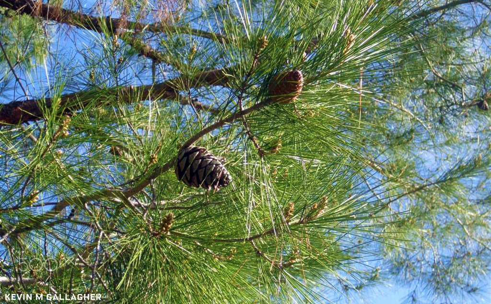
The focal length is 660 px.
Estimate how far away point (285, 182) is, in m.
1.003
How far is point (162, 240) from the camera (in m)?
0.889
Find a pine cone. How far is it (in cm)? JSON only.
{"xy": [201, 168], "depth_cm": 83.8}
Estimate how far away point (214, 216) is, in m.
0.969
